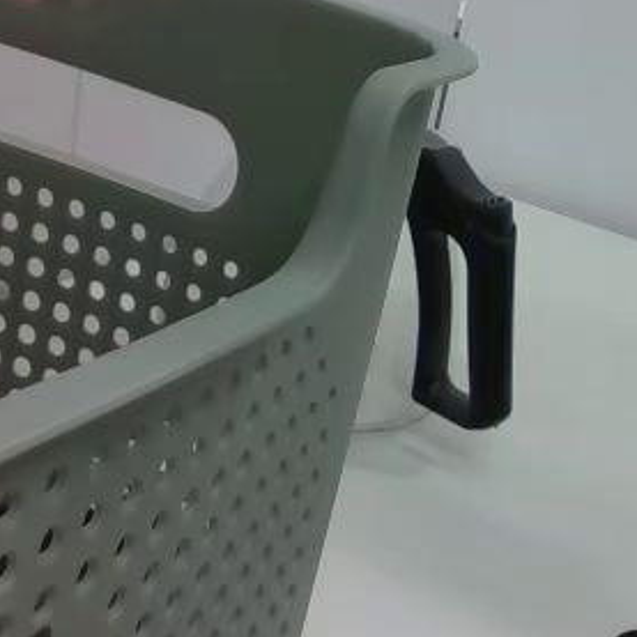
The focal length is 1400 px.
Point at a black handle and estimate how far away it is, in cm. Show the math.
Location: (454, 205)
Edges: (461, 152), (461, 426)
Span in the image = 426 - 152 = 274 px
Actual span ~ 10.8 cm
Distance = focal length * actual span / span in the image = 1400 * 10.8 / 274 = 55.2 cm
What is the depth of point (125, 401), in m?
0.20
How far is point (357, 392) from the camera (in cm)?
32.2
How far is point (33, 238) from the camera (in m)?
0.39
